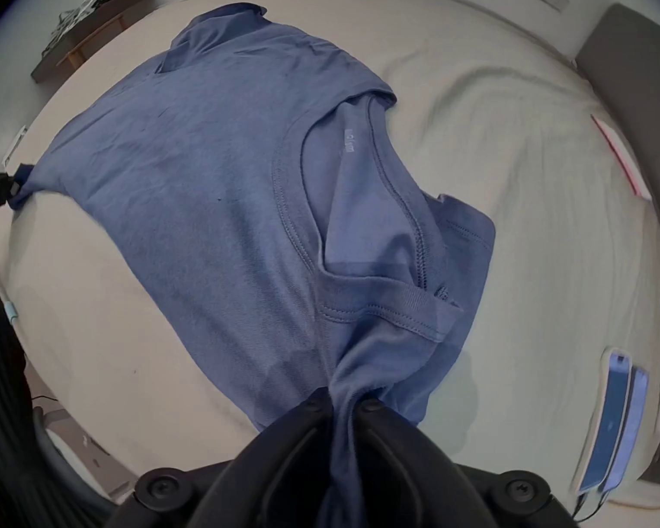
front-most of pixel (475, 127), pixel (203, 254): pixel (203, 254)
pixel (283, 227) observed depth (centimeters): 15.6
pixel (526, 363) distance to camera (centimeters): 12.9
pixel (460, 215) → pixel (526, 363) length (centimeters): 11.8
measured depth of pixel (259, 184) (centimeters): 17.0
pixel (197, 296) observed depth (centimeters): 15.3
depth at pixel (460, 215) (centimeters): 14.9
